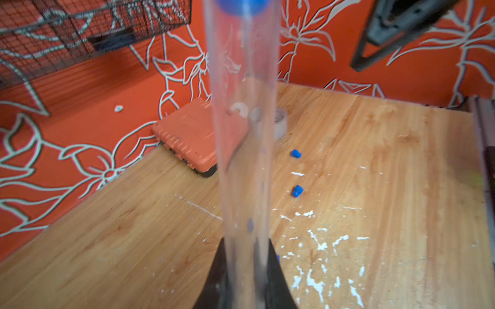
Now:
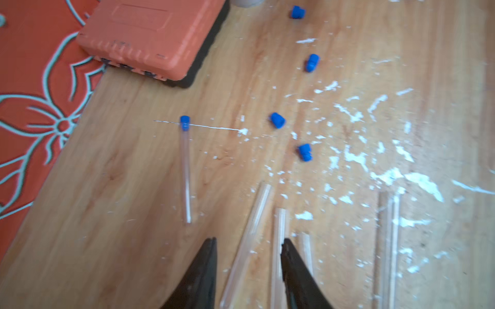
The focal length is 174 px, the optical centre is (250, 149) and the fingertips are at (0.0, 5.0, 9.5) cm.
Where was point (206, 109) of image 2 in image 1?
[213, 198]
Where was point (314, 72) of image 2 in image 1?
[297, 198]
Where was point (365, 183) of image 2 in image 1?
out of view
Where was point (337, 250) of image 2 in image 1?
out of view
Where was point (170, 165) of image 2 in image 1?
[167, 234]
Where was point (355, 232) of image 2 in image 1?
out of view
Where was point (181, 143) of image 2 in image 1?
[183, 219]
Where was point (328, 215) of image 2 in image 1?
out of view
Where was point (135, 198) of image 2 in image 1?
[127, 253]
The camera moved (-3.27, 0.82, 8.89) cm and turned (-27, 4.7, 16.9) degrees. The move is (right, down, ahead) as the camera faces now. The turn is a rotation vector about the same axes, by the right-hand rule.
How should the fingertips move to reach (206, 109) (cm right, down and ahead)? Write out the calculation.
Same point in image 1: (213, 198)
Lens distortion: small, but non-square pixels can throw off triangulation
Depth ≈ 29.5 cm
Right of the camera ≈ -7.5 cm
Down from the camera ≈ -6.3 cm
Offset = (right, down, depth) - fingertips = (-7.5, -6.3, 29.5) - (0.0, 5.0, 9.5) = (-7.5, -11.3, 20.0) cm
Would the fingertips close on that exact spot? no
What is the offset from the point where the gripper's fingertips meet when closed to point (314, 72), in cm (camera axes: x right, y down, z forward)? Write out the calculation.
Same point in image 1: (297, 198)
Lens distortion: small
Without the rotation = (297, 198) rotated by (27, -4.7, -16.9) degrees = (282, 102)
Parallax in x = 282 - 314 = -32 px
Pixels from centre = 282 - 250 = 32 px
Depth = (focal length * move right - pixels from centre * move ahead) / parallax = (174 * (-3.27) - 32 * 8.89) / (-32) = (-568.98 - 284.48) / (-32) = -853.46 / (-32) = 26.7 cm
Right of the camera ≈ 9.8 cm
Down from the camera ≈ -11.0 cm
Offset = (right, down, depth) - fingertips = (9.8, -11.0, 26.7) - (0.0, 5.0, 9.5) = (9.8, -16.0, 17.2) cm
Would the fingertips close on that exact spot? no
